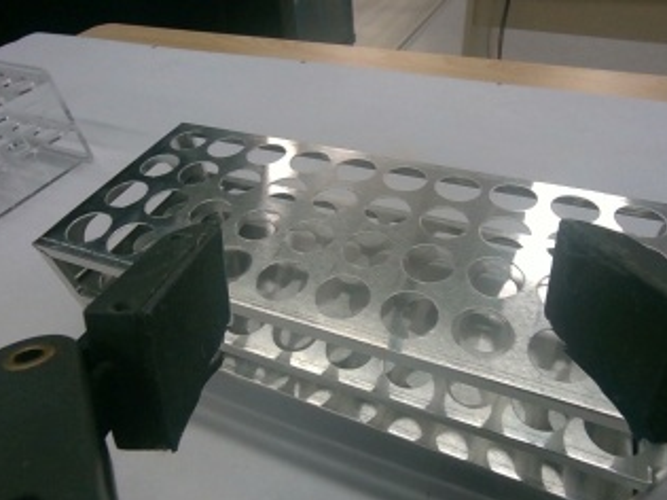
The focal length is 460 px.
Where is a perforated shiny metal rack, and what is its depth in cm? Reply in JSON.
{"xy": [388, 259], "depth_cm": 16.7}
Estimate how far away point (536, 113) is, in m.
0.379
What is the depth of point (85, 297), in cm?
20.9
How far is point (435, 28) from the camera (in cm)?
243.6
